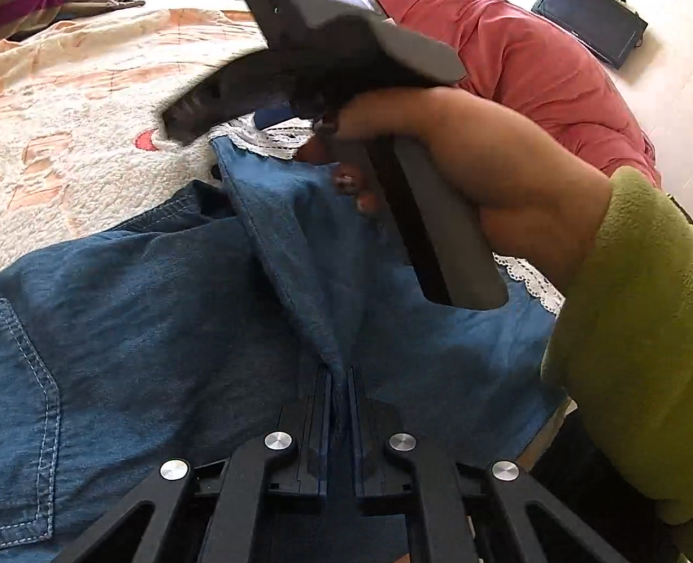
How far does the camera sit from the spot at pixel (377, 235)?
19.7 centimeters.
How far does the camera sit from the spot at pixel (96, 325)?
10.2 centimeters.
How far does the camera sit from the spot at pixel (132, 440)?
8.3 centimeters.
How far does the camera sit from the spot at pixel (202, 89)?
12.6 centimeters.
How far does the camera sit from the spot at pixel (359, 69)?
9.8 centimeters.
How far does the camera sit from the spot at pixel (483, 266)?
12.9 centimeters.
